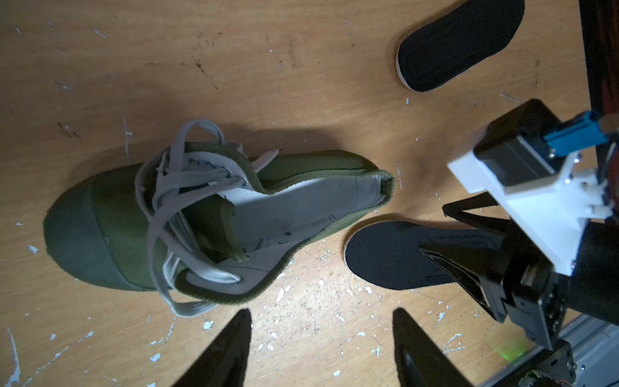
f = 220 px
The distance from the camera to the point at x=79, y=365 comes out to 187 millimetres.
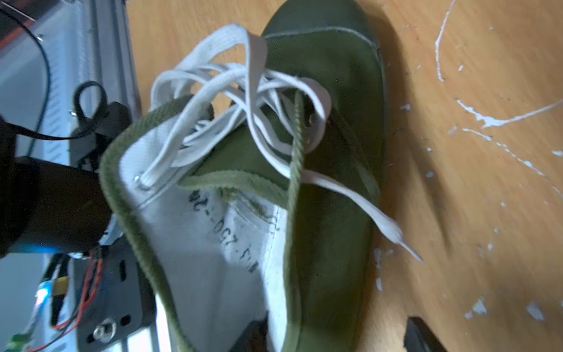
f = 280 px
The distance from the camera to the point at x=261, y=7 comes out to 259 millimetres.
